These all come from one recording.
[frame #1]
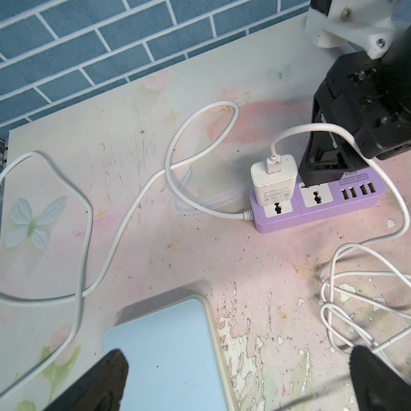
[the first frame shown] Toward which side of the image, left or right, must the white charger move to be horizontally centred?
left
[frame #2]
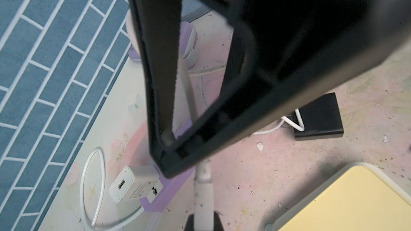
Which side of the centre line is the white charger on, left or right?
left
